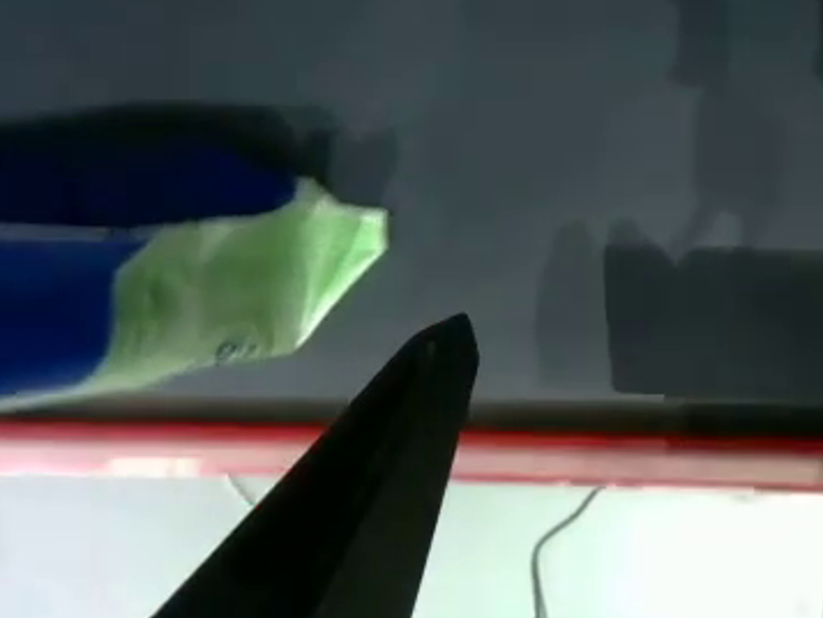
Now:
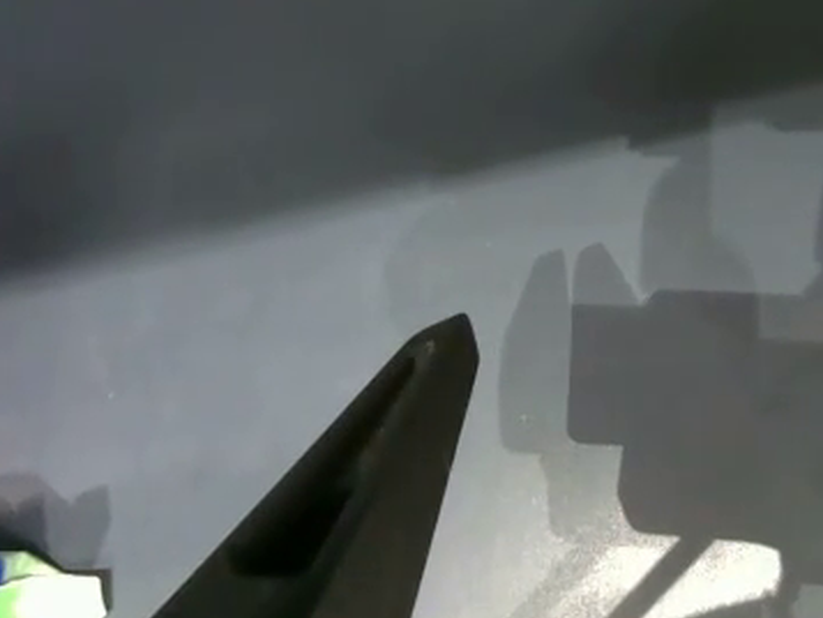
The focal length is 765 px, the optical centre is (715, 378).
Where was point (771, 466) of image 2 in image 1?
out of view
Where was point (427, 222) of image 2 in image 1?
out of view
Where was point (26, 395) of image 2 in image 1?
[316, 28]
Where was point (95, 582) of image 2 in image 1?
[373, 223]
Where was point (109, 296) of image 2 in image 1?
out of view
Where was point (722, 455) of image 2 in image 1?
out of view
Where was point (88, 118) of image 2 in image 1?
out of view
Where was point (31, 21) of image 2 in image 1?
out of view
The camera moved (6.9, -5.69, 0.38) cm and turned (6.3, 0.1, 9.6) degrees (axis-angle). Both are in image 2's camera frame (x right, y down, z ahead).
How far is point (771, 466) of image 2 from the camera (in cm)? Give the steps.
In image 1: out of view, so can't triangulate
Depth ~ 17.8 cm
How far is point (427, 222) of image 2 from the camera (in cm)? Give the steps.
In image 1: out of view, so can't triangulate
Depth ~ 19.4 cm
